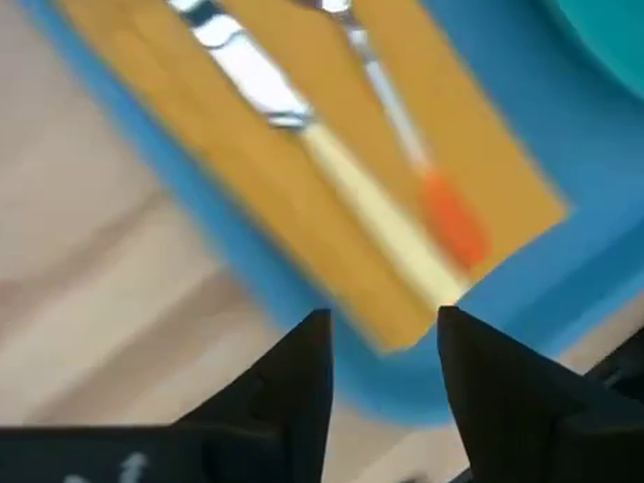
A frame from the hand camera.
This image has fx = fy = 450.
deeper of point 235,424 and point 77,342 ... point 77,342
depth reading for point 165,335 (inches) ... 8.9
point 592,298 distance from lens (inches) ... 9.4
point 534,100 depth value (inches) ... 8.7
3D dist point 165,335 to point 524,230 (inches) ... 7.4
